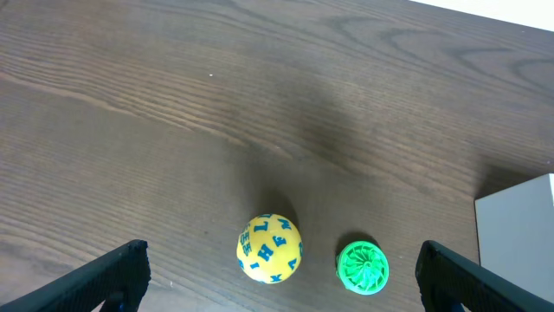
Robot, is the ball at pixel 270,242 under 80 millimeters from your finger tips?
Nope.
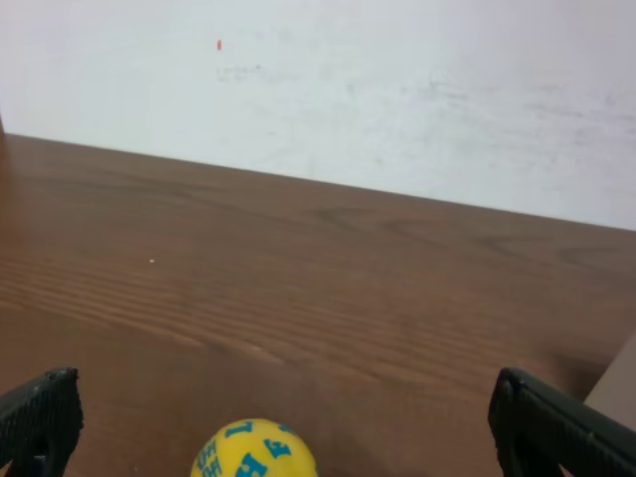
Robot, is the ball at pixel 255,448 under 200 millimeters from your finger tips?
Yep.
